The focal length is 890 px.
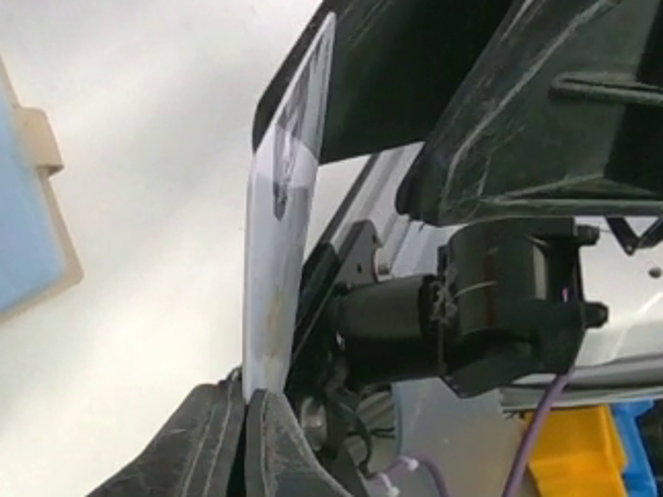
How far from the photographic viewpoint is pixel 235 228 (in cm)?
46.9

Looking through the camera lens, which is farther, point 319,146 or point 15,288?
point 15,288

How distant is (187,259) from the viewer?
1.385 feet

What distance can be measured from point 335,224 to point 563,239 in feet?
0.531

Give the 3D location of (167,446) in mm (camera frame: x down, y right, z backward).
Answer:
(24, -20, -107)

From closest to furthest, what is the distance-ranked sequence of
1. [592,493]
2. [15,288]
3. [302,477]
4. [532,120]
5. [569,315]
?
[302,477] < [532,120] < [15,288] < [569,315] < [592,493]

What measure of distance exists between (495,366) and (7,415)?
261mm

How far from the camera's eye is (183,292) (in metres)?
0.415

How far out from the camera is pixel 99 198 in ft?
1.216

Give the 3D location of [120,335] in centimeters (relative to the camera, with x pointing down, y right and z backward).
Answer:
(3.7, -8.9, -36.6)

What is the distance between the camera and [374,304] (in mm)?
520

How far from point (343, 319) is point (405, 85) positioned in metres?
0.342

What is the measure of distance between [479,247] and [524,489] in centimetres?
46.0

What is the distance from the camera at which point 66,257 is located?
337 mm

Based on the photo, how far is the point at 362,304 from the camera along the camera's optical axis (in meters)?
0.524

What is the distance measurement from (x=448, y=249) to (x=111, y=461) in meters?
0.238

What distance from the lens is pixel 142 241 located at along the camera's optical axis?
39.3 centimetres

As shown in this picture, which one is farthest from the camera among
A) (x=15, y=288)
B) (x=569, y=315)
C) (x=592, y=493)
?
(x=592, y=493)

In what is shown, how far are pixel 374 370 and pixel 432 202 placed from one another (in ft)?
1.255

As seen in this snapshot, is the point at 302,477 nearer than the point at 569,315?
Yes

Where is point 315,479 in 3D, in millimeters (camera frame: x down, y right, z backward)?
(26, -2, -98)

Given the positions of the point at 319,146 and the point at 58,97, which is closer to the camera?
the point at 319,146

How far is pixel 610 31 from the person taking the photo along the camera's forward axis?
0.181 metres
